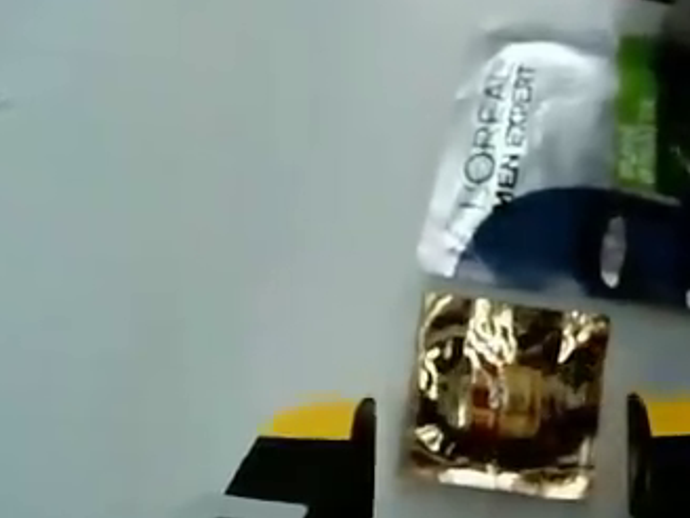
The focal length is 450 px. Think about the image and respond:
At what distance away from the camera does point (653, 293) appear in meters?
0.12

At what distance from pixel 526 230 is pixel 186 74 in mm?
193

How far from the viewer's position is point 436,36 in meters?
0.18

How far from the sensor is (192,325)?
177 mm

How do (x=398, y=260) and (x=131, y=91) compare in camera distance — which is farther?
(x=131, y=91)

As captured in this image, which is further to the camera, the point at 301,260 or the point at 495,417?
the point at 301,260

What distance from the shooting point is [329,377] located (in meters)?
0.15

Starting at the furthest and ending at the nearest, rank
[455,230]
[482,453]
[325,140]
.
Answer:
[325,140], [455,230], [482,453]

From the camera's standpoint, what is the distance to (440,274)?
5.89 inches

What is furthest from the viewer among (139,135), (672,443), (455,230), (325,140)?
(139,135)

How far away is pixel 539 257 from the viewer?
5.45 inches

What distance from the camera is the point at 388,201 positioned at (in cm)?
16.3

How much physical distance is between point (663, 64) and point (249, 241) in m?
0.19

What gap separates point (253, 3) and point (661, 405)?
26.0cm

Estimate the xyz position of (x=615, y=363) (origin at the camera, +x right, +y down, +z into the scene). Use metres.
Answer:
(0.085, 0.037, 0.123)

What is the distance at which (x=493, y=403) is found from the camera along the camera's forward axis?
0.13 metres

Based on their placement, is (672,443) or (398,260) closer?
(672,443)

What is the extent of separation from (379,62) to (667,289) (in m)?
0.15

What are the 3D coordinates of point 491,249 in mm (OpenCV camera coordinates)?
(49, -3, 145)

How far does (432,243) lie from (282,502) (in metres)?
0.10

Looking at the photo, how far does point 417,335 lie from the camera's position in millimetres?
148

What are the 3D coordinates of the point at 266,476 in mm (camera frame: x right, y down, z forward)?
(-18, 43, 81)

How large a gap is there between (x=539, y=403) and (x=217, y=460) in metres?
0.12
